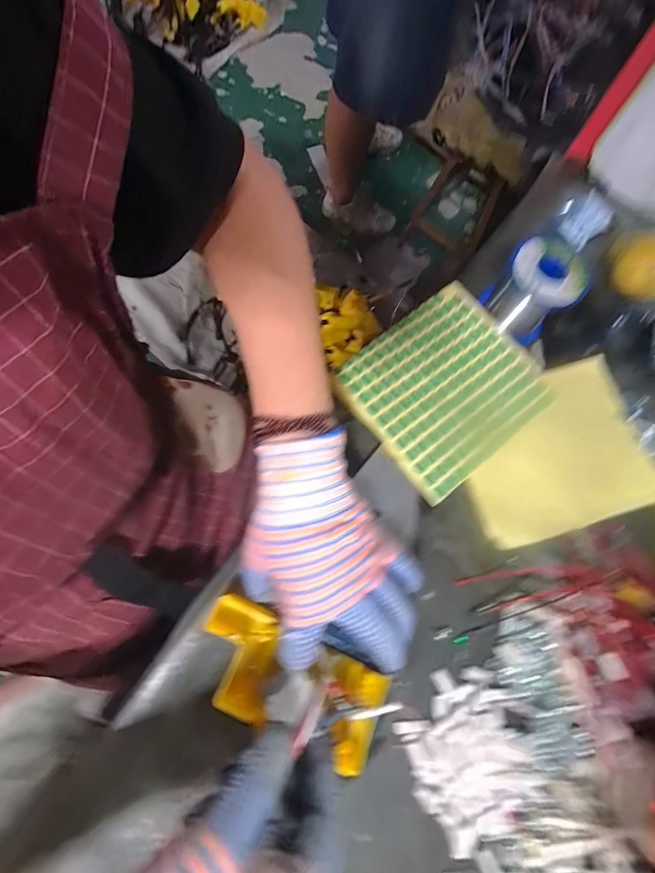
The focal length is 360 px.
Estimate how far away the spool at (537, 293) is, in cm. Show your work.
Edges: (497, 324), (572, 250)
Real span ≈ 9.1 cm
Span in the image = √((572 - 497)² + (324 - 250)²) = 105 px
Distance = focal length · real span / span in the image = 360 · 9.1 / 105 = 31.2 cm
